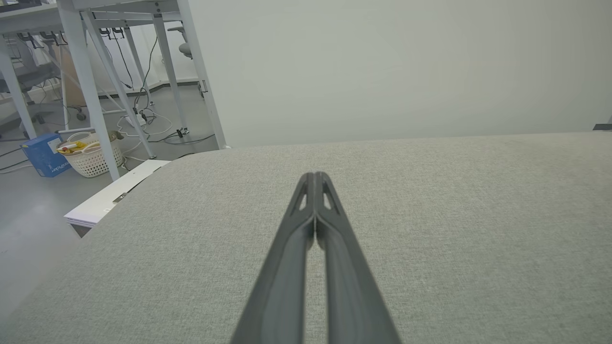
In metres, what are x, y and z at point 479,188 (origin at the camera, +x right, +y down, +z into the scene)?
(0.233, 0.034, 0.305)

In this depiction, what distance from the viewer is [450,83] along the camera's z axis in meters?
0.614

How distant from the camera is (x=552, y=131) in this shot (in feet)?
2.155

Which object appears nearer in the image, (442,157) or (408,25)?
(442,157)

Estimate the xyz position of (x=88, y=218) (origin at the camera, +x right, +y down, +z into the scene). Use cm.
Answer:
(-60.9, 15.5, 62.6)

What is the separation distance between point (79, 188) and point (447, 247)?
1.552 meters

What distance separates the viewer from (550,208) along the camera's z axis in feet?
0.865

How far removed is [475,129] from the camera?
2.211 feet

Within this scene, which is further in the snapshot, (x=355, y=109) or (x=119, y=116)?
(x=119, y=116)

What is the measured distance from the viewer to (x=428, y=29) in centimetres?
55.2

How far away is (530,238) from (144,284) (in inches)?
16.00

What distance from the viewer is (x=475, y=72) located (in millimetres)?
594

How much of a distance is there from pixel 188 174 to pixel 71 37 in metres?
0.818

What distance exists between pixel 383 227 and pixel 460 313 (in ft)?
0.336

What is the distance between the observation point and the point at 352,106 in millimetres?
670

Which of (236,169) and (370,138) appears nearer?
(236,169)

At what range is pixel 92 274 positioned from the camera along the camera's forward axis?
0.250 m
